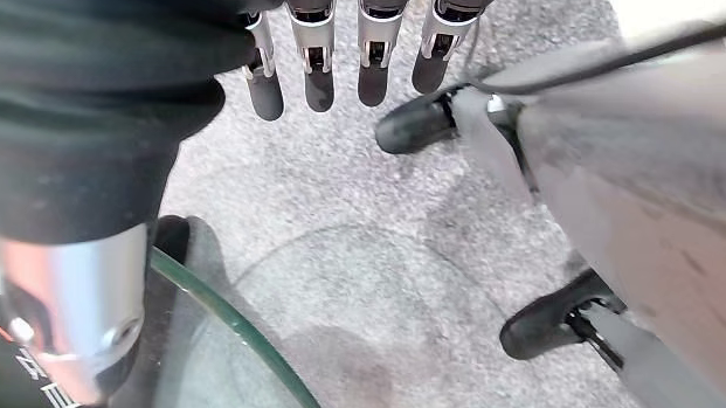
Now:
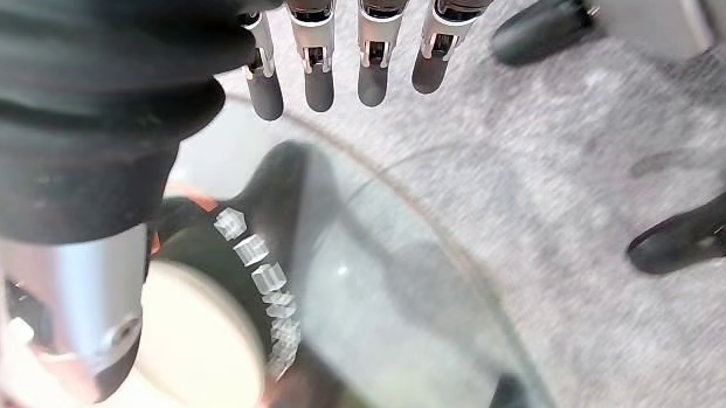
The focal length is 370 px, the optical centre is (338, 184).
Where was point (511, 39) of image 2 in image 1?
[392, 129]
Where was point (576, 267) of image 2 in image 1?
[459, 351]
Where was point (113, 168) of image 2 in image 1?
on the gripper
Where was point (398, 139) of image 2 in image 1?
[290, 217]
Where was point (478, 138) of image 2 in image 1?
[368, 219]
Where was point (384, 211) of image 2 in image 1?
[273, 292]
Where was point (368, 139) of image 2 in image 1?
[259, 215]
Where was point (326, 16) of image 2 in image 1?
on the gripper
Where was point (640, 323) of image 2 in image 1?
[516, 407]
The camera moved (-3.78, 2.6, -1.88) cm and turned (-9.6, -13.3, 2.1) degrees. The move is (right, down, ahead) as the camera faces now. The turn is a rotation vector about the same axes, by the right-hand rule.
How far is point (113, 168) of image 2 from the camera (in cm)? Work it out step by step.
Same point in image 1: it moves with the camera, so can't triangulate
Depth by eye ≈ 5.2 cm
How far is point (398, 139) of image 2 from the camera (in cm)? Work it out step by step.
Same point in image 1: (290, 217)
Lens distortion: small
With the camera's turn undone = (290, 217) rotated by (9.6, 13.3, -2.1) degrees = (377, 155)
Disparity in x = 377 − 398 = -21 px
Pixels from centre = 377 − 338 = 39 px
Depth = (focal length × move right − pixels from centre × move ahead) / disparity = (370 × (-3.78) − 39 × (-1.88)) / (-21) = (-1398.6 − (-73.32)) / (-21) = -1325.28 / (-21) = 63.1 cm
